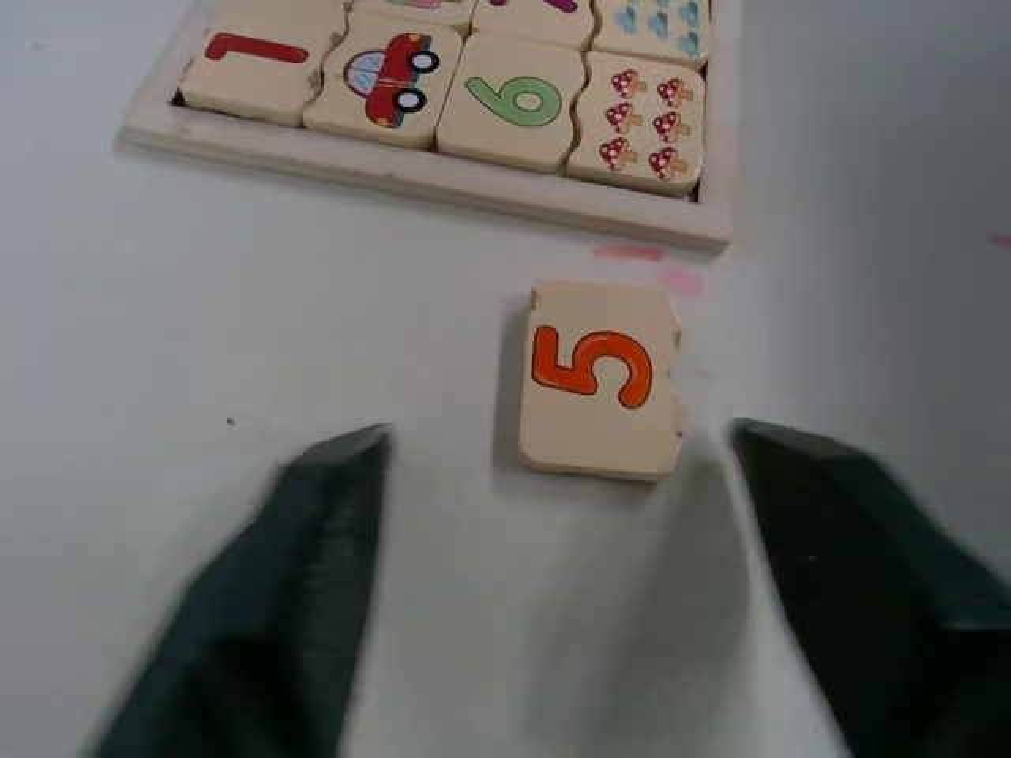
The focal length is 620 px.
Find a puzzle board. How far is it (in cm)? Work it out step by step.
Location: (585, 122)
Endpoints: (132, 106), (737, 125)
Size in pixels = sqrt((737 - 132)**2 + (125 - 106)**2) = 605 px
Physical size ~ 13.0 cm
Depth = focal length * physical size / size in pixels = 620 * 13.0 / 605 = 13.3 cm
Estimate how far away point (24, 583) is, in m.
0.091
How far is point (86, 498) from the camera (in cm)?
9.6
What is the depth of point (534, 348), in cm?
10.8
